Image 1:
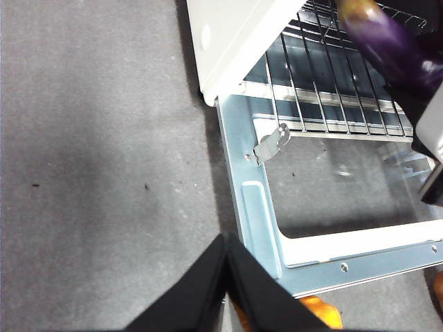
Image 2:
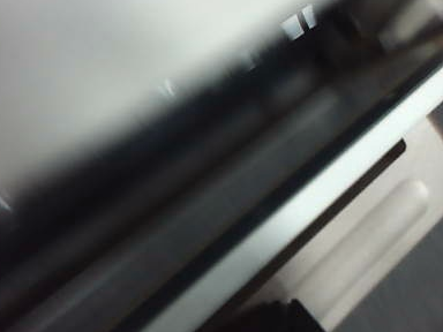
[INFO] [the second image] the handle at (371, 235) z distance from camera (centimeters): 11.7
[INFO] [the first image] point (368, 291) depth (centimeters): 30.2
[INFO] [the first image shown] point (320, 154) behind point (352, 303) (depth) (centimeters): 5.3
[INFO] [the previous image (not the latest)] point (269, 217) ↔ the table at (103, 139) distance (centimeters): 14.2
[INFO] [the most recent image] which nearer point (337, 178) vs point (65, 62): point (337, 178)
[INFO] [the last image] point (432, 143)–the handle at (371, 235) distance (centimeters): 2.6
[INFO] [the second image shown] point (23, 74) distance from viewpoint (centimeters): 11.6
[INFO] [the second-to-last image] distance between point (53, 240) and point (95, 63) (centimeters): 14.8
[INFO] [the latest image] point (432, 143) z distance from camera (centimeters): 11.8
